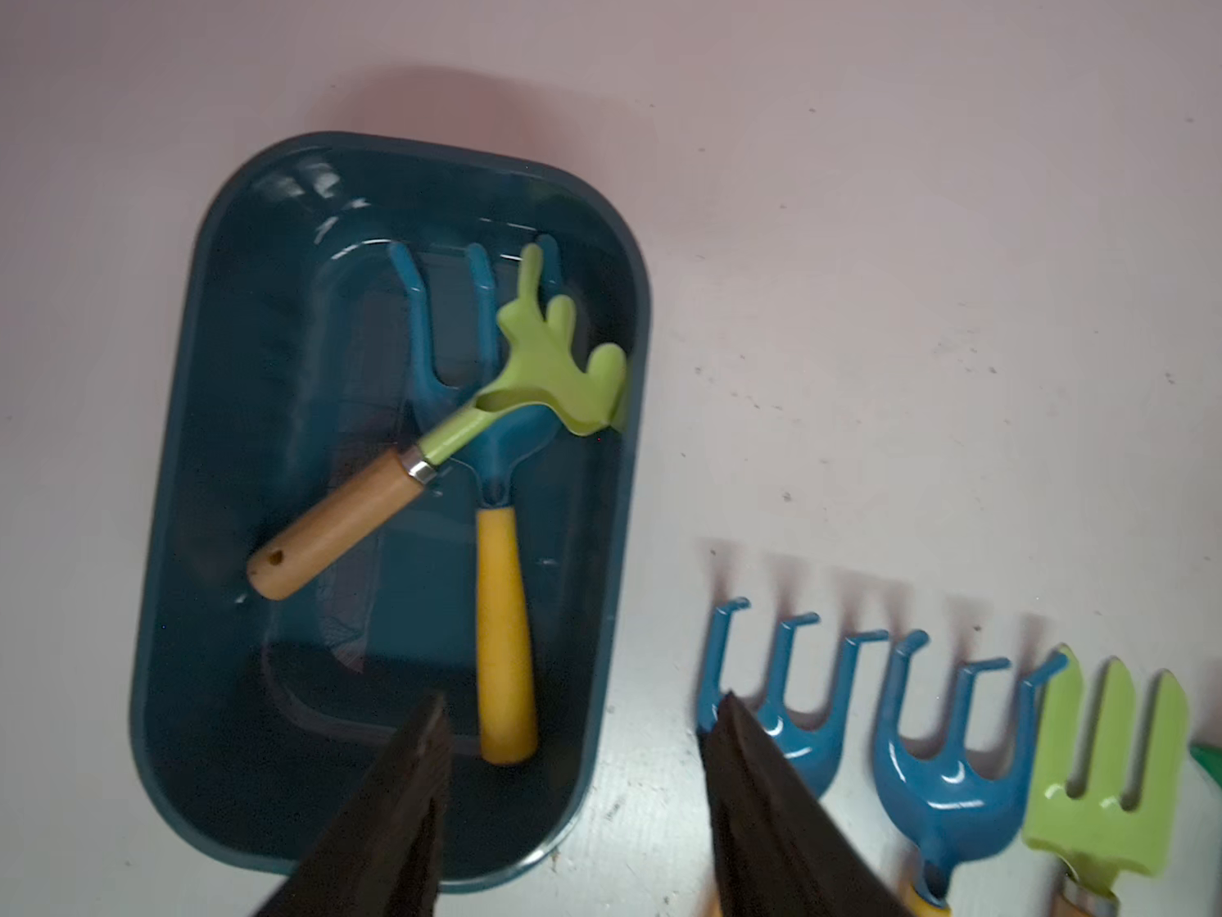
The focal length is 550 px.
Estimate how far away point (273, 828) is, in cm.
20.8
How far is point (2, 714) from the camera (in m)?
0.255
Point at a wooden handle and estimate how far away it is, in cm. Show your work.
Location: (369, 498)
Opposite edges: (255, 587), (406, 469)
Size in pixels = √((406 − 255)² + (587 − 469)²) = 192 px
True size ≈ 7.8 cm
Depth = focal length × true size ÷ size in pixels = 550 × 7.8 ÷ 192 = 22.3 cm
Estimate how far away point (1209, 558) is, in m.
0.269
